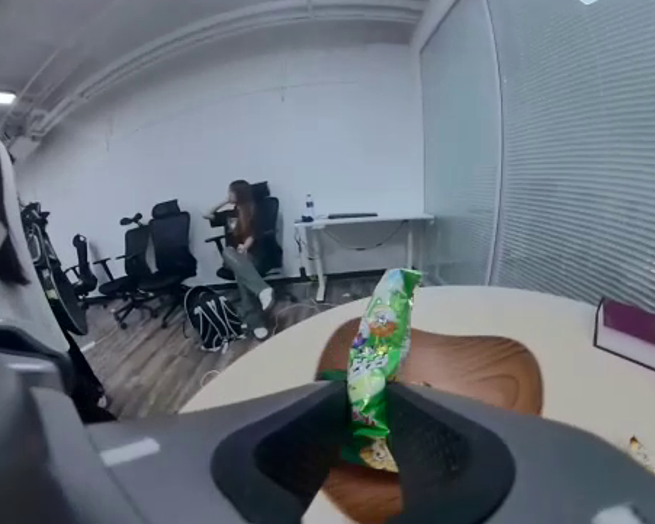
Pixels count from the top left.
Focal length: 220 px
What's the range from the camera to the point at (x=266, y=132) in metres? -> 2.11
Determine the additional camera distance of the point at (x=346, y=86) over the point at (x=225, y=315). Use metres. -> 0.30
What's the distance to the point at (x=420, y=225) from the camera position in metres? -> 2.03
